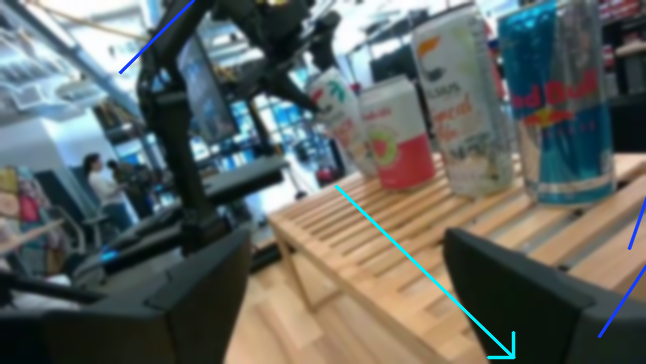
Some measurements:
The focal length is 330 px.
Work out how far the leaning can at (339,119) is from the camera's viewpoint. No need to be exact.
45 centimeters
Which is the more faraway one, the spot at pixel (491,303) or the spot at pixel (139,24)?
the spot at pixel (139,24)
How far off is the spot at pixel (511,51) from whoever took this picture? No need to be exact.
21 centimeters
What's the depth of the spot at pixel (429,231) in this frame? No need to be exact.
26 centimeters
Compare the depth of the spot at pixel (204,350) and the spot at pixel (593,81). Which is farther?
the spot at pixel (593,81)
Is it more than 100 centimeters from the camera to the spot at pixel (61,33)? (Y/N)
Y
